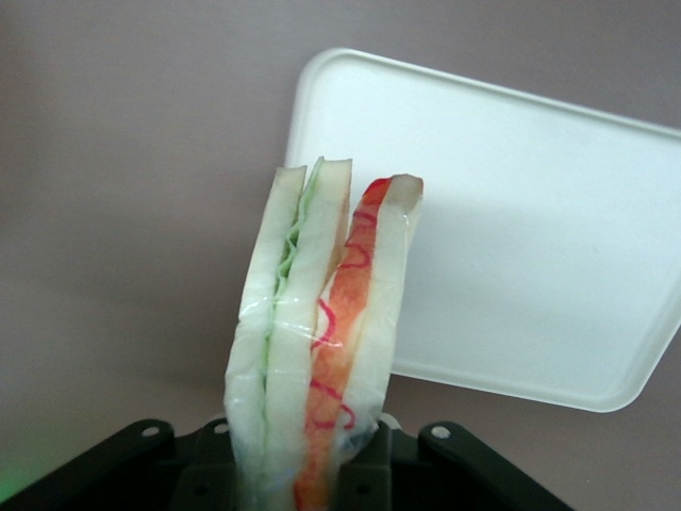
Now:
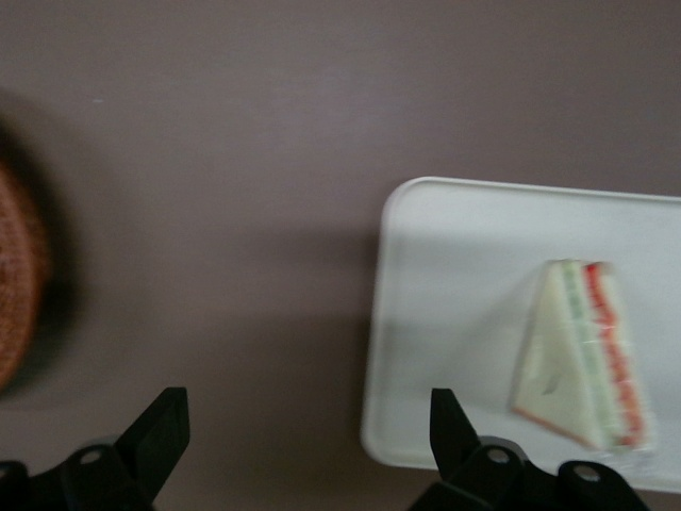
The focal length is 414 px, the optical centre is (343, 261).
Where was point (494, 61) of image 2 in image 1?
out of view
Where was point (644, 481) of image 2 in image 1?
[519, 391]
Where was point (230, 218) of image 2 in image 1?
[131, 69]
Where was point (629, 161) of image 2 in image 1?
[561, 67]
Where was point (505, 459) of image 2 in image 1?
on the gripper
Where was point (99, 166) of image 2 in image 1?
out of view
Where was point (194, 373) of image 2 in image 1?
[88, 239]
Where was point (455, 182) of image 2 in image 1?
[380, 62]
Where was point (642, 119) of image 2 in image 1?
[582, 20]
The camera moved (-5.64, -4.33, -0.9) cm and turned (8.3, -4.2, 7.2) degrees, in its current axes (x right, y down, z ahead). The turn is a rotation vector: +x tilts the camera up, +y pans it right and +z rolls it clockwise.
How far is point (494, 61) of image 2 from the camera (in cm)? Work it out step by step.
Match in image 1: out of view, so can't triangulate
Depth ~ 31.7 cm
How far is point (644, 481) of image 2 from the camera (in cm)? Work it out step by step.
Match in image 1: (519, 391)
Lens distortion: small
With the camera's turn undone = (519, 391) rotated by (-8.3, 4.2, -7.2) degrees = (588, 439)
Disparity in x = 588 - 644 = -56 px
Pixels from centre = 588 - 343 = 245 px
Depth = (focal length * move right - pixels from centre * move ahead) / disparity = (414 * (-5.64) - 245 * (-0.9)) / (-56) = (-2334.96 - (-220.5)) / (-56) = -2114.46 / (-56) = 37.8 cm
